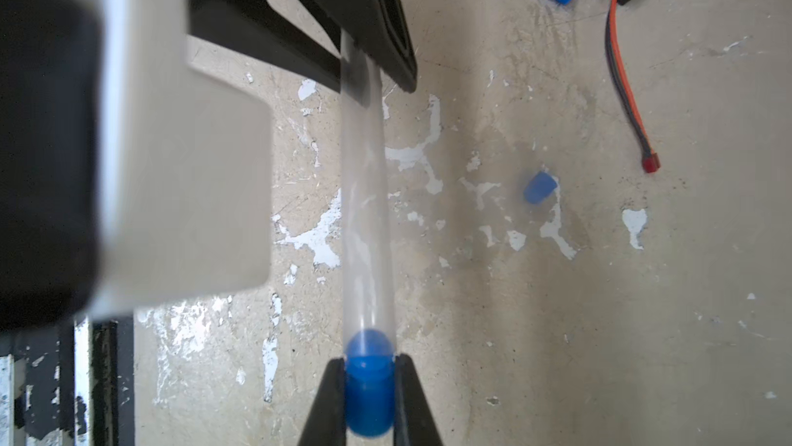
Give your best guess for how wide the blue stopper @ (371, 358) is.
~1.2 centimeters
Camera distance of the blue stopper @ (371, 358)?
~8.5 centimeters
